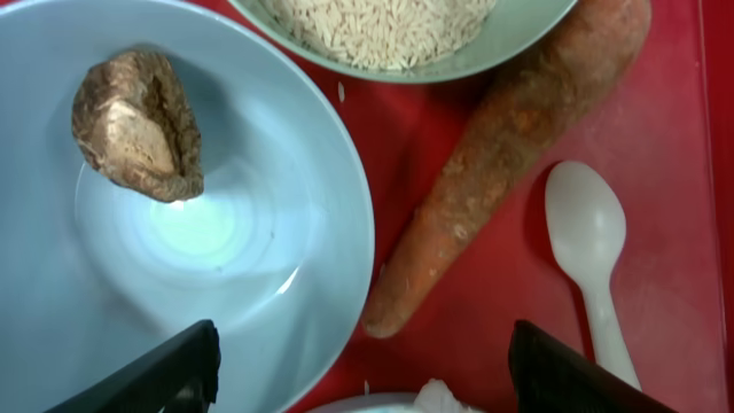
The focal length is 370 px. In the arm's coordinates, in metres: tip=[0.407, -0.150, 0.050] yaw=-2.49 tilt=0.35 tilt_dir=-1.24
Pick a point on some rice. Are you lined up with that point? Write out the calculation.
Rice: pixel (379, 34)
Spot straight below the gripper: (359, 321)
Offset right in the image ≈ 0.008 m
Offset up in the image ≈ 0.086 m
Image right, in the arm's axes = (cos(yaw), sin(yaw)) = (cos(-2.49), sin(-2.49)) = (-0.795, -0.606)
Image up, in the arm's axes = (-sin(yaw), cos(yaw)) = (0.606, -0.795)
Move = offset right × image right + offset up × image up = 0.008 × (-0.795, -0.606) + 0.086 × (0.606, -0.795) = (0.046, -0.073) m
Goal = tip + move = (0.407, -0.150) + (0.046, -0.073) = (0.453, -0.223) m
Distance to move = √(0.046² + (-0.073)²) = 0.086 m
Lined up (within 0.02 m)? 0.086 ≥ 0.02, so no
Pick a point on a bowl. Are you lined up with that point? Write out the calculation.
Bowl: pixel (126, 265)
Spot straight below the gripper: (359, 321)
Offset right in the image ≈ -0.083 m
Offset up in the image ≈ 0.007 m
Image right, in the arm's axes = (cos(yaw), sin(yaw)) = (cos(-2.49), sin(-2.49)) = (-0.795, -0.606)
Image up, in the arm's axes = (-sin(yaw), cos(yaw)) = (0.606, -0.795)
Move = offset right × image right + offset up × image up = -0.083 × (-0.795, -0.606) + 0.007 × (0.606, -0.795) = (0.070, 0.045) m
Goal = tip + move = (0.407, -0.150) + (0.070, 0.045) = (0.477, -0.105) m
Distance to move = √(0.070² + 0.045²) = 0.083 m
Lined up (within 0.02 m)? 0.083 ≥ 0.02, so no
